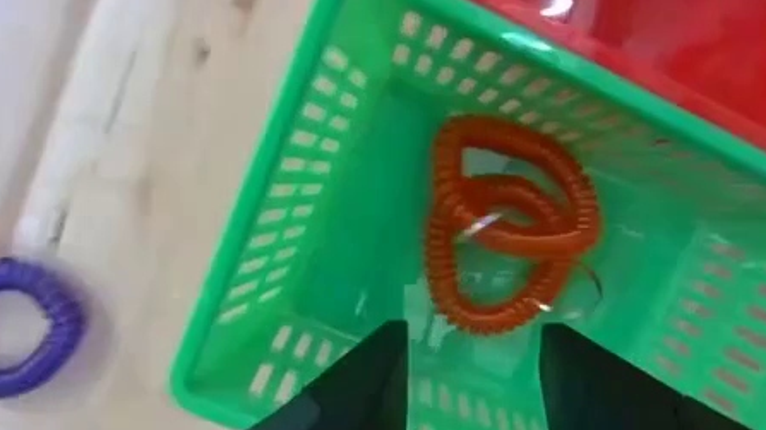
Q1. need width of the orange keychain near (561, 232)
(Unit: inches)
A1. 2 inches

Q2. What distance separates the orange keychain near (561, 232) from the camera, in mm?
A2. 170 millimeters

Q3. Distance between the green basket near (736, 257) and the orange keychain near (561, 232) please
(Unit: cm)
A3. 6 centimeters

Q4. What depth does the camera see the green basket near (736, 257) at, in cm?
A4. 18 centimeters

